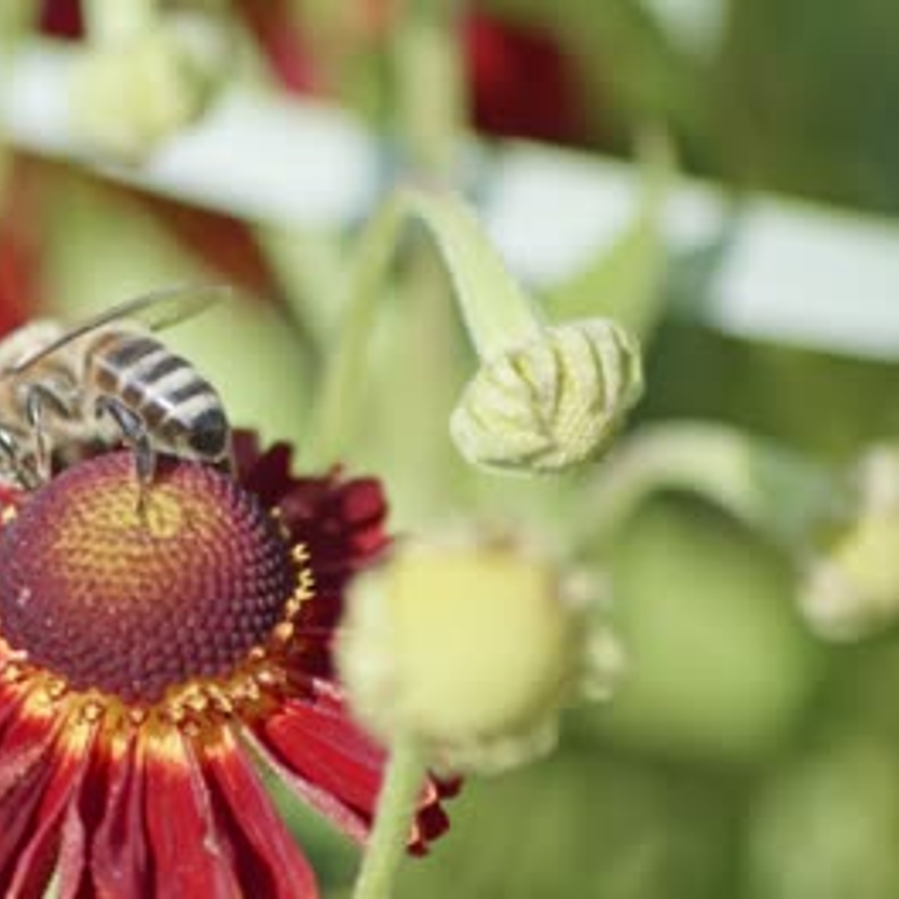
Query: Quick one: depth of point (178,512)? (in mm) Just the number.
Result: 227
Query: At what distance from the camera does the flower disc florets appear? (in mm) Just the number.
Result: 227
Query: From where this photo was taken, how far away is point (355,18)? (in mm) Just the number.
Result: 358
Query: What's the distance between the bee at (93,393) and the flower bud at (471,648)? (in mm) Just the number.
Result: 50
